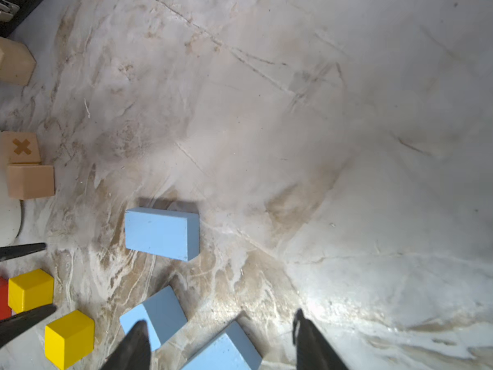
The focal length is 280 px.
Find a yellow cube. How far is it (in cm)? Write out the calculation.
Location: (69, 335)
Edge pixels: (57, 319), (82, 358)
Size in the image = √((82 − 57)² + (358 − 319)²) = 46 px
Actual size ≈ 4.0 cm
Distance from the camera = focal length × actual size / size in the image = 280 × 4.0 / 46 = 24.3 cm
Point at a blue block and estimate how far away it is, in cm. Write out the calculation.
Location: (162, 233)
Edge pixels: (159, 255), (164, 210)
Size in the image = √((164 − 159)² + (255 − 210)²) = 45 px
Actual size ≈ 3.1 cm
Distance from the camera = focal length × actual size / size in the image = 280 × 3.1 / 45 = 19.3 cm
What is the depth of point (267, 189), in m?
0.17
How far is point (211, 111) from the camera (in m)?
0.19
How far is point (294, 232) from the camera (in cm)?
16.6
